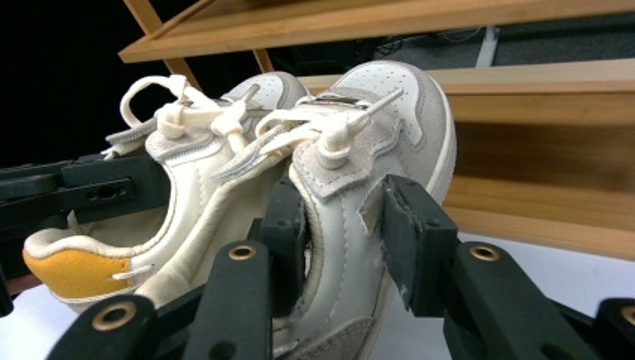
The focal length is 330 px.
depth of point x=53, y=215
I'd estimate 3.9in.
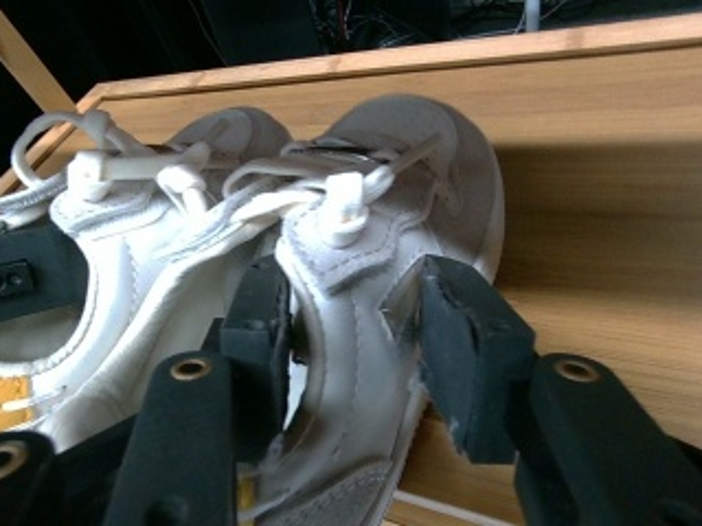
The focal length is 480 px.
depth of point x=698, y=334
I'd estimate 5.2in.
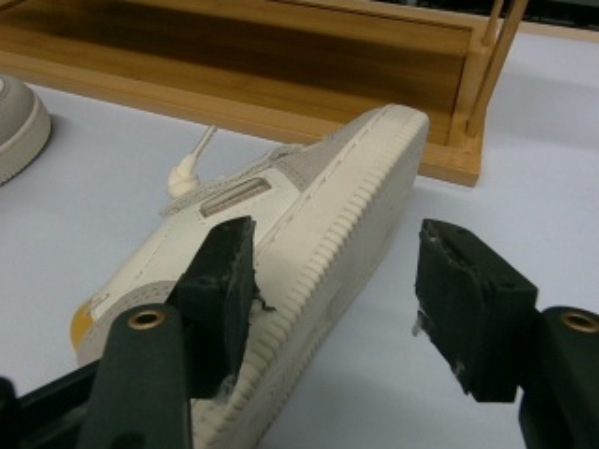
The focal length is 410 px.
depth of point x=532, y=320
I'd estimate 2.7in.
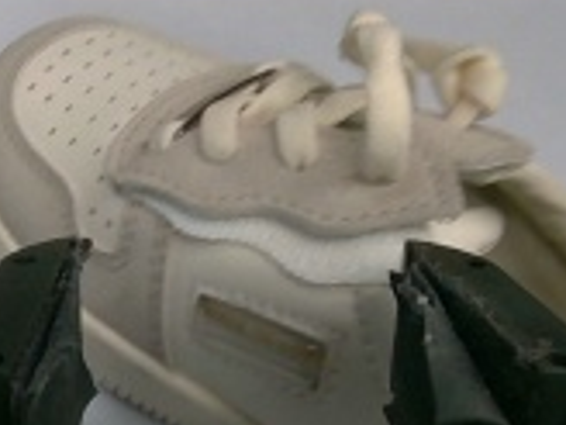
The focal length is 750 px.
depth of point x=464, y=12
I'd estimate 11.6in.
